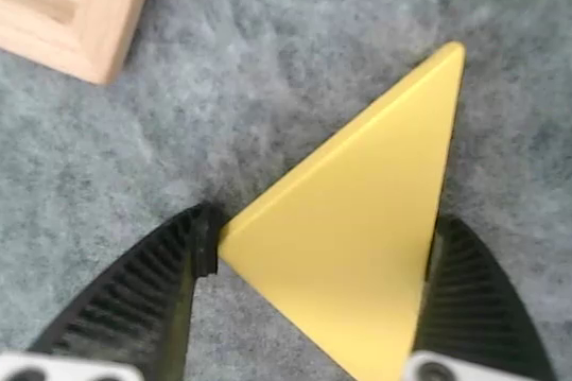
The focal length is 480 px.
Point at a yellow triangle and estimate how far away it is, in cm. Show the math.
Location: (332, 244)
Endpoints: (268, 191), (435, 221)
Apparent size = sqrt((435 - 268)**2 + (221 - 191)**2) = 170 px
Real size ~ 3.8 cm
Distance from the camera = focal length * real size / apparent size = 480 * 3.8 / 170 = 10.7 cm
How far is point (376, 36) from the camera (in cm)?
10.2
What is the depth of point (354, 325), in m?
0.12
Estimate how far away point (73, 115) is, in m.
0.11
